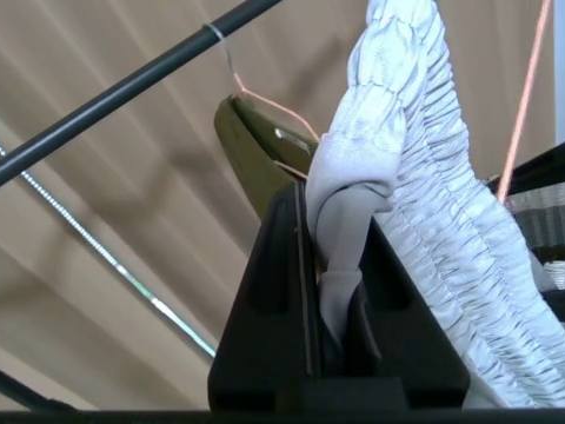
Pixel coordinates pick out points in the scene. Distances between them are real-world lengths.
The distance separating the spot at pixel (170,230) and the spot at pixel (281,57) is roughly 419 mm.
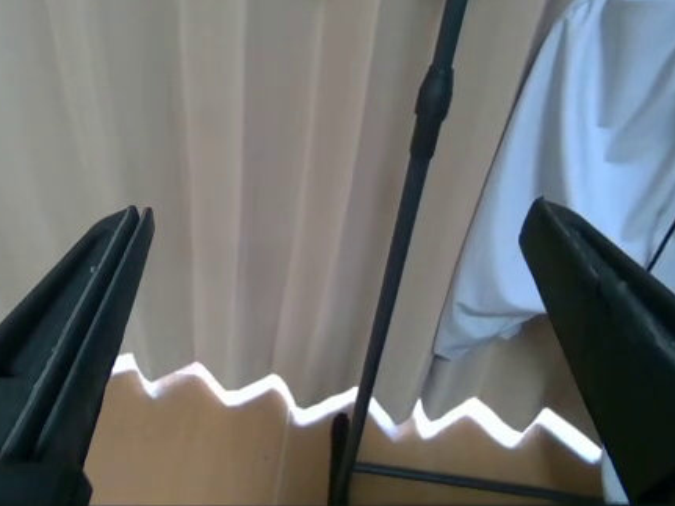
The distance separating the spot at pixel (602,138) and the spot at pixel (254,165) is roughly 512 mm.
